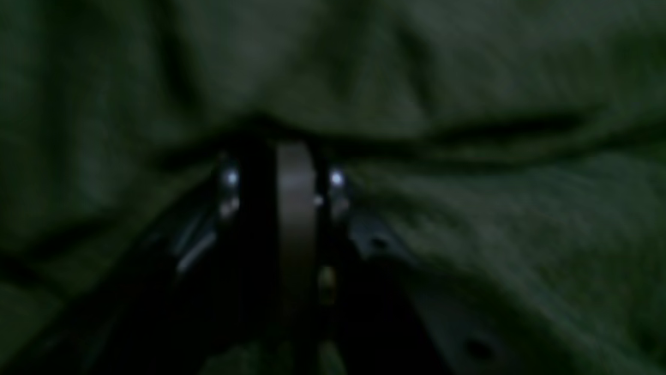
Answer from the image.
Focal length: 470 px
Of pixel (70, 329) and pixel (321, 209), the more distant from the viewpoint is pixel (321, 209).
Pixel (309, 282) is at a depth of 98 mm.
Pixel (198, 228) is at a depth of 85 mm.
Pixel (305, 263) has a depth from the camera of 97 mm.
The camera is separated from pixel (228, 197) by 93 mm.
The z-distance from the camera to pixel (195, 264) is 79 mm.
